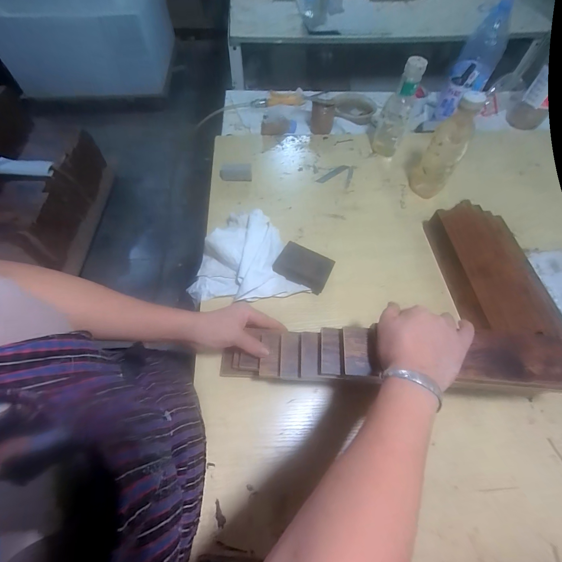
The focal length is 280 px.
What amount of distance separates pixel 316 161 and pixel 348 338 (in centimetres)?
51.5

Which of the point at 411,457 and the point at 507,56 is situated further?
the point at 507,56

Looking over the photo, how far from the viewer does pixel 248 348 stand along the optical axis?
393 mm

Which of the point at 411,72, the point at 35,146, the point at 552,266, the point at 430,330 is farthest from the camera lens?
the point at 35,146

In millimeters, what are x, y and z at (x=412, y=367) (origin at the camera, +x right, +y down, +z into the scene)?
(132, 87, 282)

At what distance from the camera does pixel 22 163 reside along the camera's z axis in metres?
1.419

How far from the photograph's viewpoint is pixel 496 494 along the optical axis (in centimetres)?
38.4

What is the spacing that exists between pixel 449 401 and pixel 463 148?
0.465 meters

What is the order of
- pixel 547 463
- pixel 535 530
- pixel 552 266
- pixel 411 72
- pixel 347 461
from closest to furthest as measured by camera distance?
pixel 347 461, pixel 535 530, pixel 547 463, pixel 552 266, pixel 411 72

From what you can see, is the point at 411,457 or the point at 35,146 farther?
the point at 35,146

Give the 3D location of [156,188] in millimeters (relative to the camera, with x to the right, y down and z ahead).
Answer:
(-824, -611, 1862)

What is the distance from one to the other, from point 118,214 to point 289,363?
5.616 ft

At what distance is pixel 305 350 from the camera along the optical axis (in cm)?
38.2

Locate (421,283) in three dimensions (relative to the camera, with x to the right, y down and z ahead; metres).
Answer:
(0.273, 0.005, 0.545)

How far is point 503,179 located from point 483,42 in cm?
41.2

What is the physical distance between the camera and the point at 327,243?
1.926 ft

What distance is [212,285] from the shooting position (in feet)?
1.723

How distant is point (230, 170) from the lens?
2.182 ft

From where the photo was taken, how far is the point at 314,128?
2.516 ft

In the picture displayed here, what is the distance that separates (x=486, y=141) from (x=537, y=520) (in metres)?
0.795

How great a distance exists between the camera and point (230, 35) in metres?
1.021

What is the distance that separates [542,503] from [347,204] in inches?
22.80

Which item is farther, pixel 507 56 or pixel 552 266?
pixel 507 56
